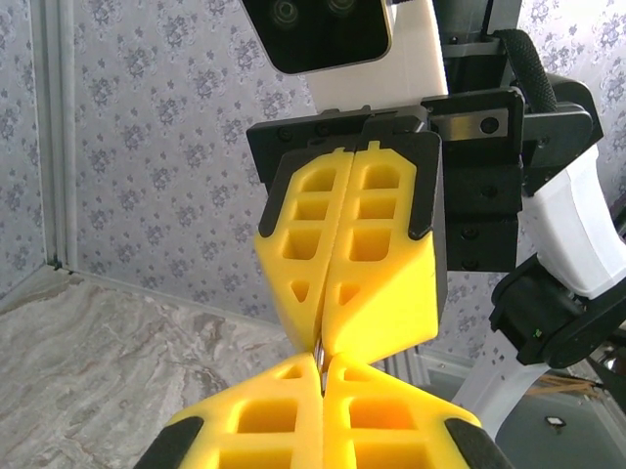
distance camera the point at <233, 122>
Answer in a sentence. It's about 66.7 cm away.
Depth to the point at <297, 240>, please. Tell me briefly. Estimated at 11.0 cm.
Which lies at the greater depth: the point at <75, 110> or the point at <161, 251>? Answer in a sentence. The point at <161, 251> is further away.
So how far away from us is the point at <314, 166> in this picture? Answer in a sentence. The point at <314, 166> sits about 12.3 cm away.
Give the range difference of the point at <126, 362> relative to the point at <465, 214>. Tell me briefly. Estimated 48.5 cm.
